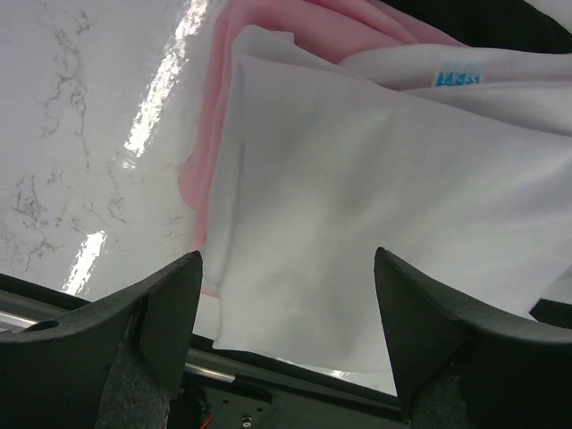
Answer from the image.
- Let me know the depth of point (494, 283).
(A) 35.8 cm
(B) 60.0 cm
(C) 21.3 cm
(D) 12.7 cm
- (C) 21.3 cm
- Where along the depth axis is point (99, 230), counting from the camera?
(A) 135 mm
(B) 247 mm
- (B) 247 mm
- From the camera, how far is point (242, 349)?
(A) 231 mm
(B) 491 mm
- (A) 231 mm
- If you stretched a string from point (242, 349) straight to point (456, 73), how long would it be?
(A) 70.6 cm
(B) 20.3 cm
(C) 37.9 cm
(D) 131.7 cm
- (B) 20.3 cm
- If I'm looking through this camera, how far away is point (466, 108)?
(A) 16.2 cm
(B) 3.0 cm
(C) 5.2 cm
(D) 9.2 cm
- (A) 16.2 cm
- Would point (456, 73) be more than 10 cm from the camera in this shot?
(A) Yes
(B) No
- (A) Yes
